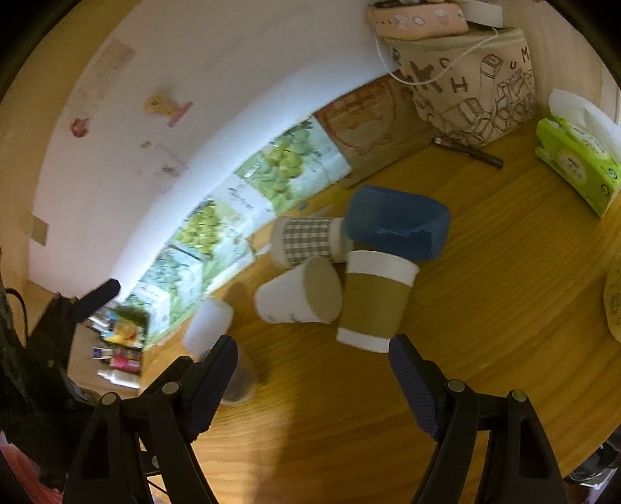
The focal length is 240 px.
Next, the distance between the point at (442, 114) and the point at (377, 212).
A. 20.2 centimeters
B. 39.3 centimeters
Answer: A.
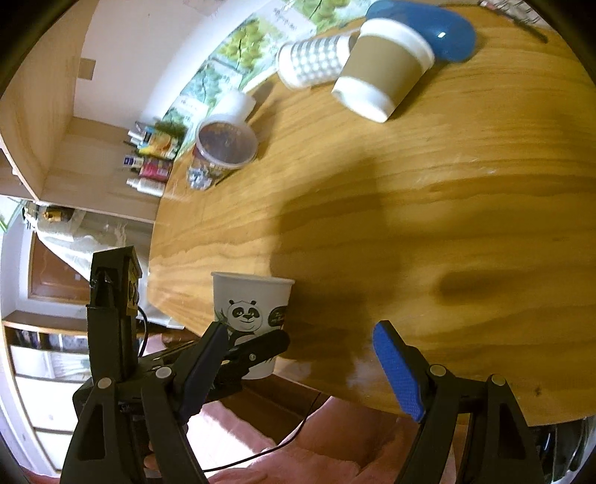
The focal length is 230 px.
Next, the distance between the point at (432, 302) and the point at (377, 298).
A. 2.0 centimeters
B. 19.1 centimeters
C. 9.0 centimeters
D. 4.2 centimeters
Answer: D.
